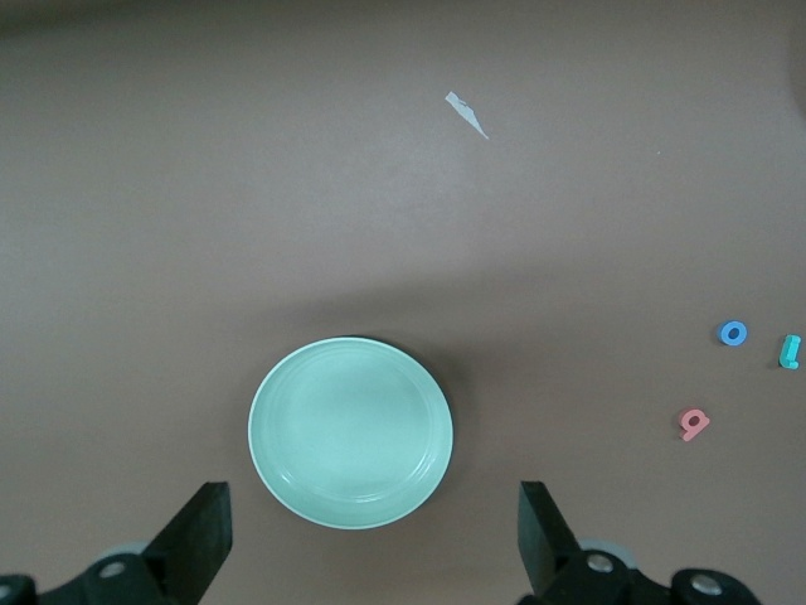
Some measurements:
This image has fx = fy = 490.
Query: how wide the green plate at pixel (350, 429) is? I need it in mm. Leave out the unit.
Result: 197
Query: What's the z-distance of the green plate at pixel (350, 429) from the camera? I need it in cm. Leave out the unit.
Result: 49.1
